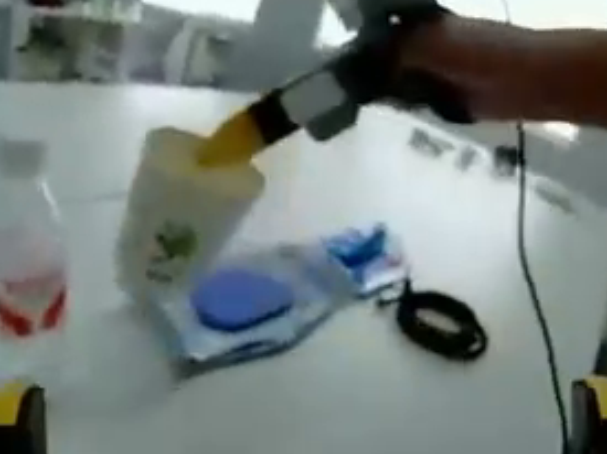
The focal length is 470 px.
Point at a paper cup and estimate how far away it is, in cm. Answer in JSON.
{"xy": [186, 210], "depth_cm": 24.0}
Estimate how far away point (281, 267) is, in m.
0.494
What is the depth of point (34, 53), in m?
4.528
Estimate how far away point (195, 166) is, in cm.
24.6
